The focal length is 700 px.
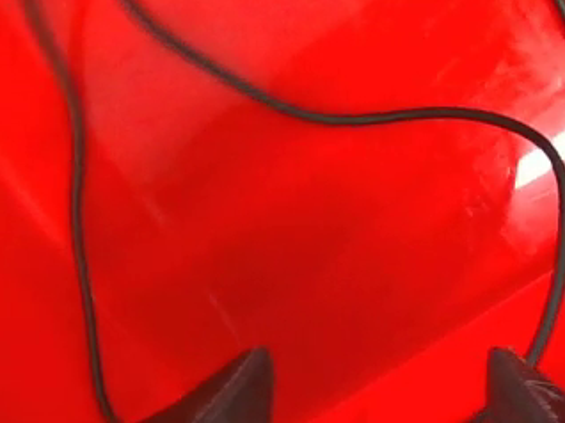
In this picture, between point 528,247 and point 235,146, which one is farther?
point 235,146

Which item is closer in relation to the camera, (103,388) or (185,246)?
(103,388)

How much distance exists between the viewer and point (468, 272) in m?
0.215

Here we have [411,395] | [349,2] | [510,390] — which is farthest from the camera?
[349,2]

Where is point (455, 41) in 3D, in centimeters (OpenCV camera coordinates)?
(5.2, -5.1, 21.1)

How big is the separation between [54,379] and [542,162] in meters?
0.157

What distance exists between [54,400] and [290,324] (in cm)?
7.4

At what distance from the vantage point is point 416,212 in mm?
217

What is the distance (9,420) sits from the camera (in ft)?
0.608

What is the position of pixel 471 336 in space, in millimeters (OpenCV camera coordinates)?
(59, 39, 209)

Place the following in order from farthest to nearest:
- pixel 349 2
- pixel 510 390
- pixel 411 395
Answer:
1. pixel 349 2
2. pixel 411 395
3. pixel 510 390

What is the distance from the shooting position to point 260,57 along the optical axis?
0.227 metres

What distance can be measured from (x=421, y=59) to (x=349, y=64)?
2.2 cm

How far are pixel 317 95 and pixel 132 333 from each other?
0.328 ft

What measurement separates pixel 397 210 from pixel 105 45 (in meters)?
0.107

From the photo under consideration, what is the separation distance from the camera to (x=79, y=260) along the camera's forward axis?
242 mm

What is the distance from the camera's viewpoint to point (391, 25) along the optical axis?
0.215 meters

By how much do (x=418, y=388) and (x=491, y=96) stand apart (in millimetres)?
91

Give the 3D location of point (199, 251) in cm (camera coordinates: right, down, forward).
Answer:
(-2.7, 1.4, 23.7)

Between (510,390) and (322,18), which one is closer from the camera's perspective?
(510,390)

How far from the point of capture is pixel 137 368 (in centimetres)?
23.3

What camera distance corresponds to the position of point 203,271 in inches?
9.34

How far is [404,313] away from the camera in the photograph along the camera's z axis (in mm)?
221
